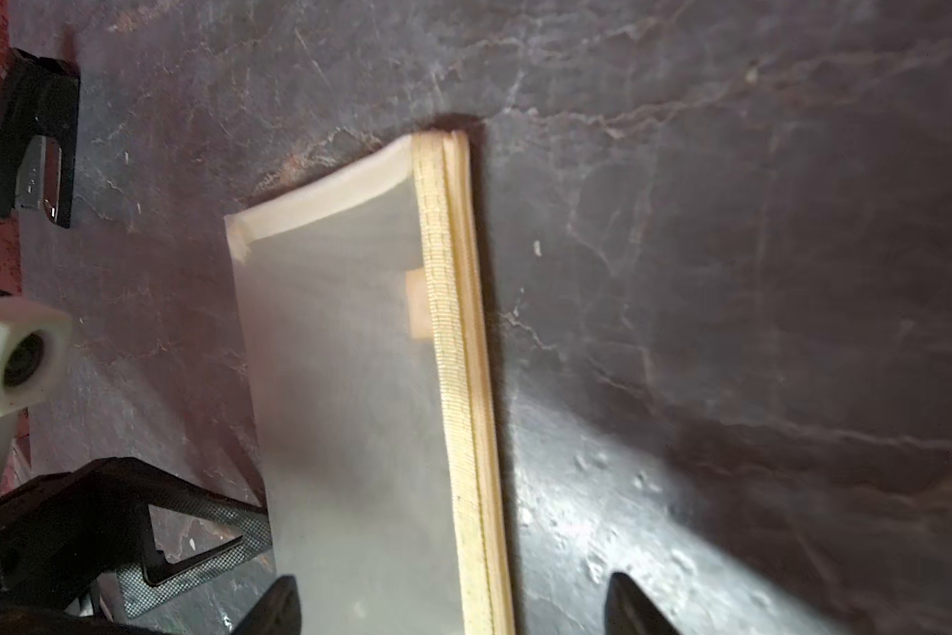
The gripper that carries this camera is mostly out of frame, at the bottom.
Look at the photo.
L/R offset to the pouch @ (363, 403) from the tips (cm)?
Left 3.0 cm
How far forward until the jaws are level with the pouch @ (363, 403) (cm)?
Approx. 8.1 cm
